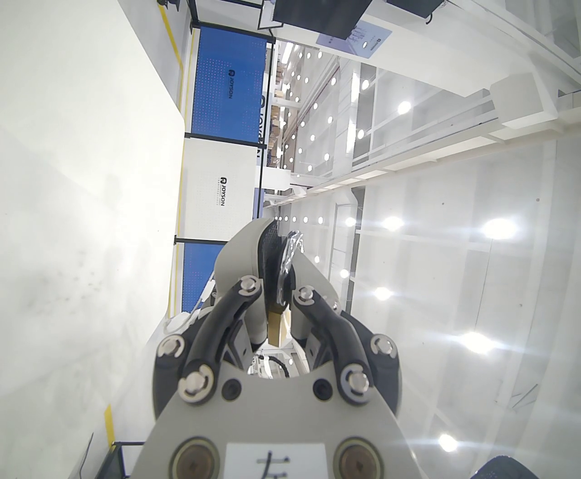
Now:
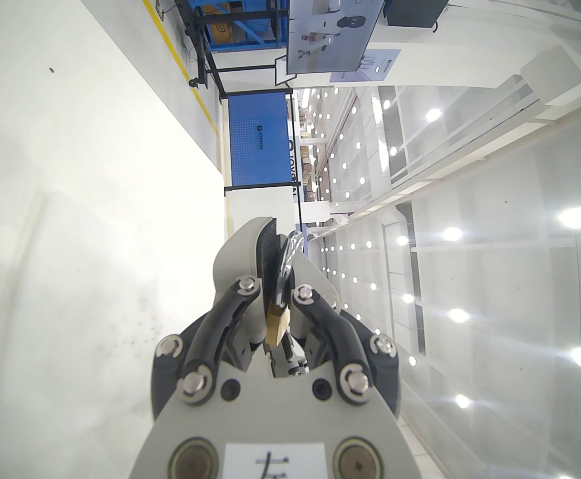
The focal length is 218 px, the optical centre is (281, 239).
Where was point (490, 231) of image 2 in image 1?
[424, 227]
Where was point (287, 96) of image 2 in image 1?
[268, 45]
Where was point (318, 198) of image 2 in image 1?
[281, 166]
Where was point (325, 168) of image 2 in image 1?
[293, 136]
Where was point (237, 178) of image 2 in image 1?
[198, 125]
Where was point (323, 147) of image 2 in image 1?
[296, 112]
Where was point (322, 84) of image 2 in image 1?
[307, 42]
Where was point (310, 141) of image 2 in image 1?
[283, 103]
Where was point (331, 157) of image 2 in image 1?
[301, 125]
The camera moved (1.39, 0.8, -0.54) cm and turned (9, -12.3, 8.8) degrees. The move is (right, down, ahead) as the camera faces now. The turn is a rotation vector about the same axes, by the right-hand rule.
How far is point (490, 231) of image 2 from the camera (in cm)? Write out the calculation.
Match in image 1: (424, 227)
Lens distortion: too large to triangulate
Estimated depth ≈ 304.8 cm
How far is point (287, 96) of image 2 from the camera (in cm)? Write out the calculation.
Match in image 1: (268, 45)
Lens distortion: too large to triangulate
Estimated depth ≈ 324.3 cm
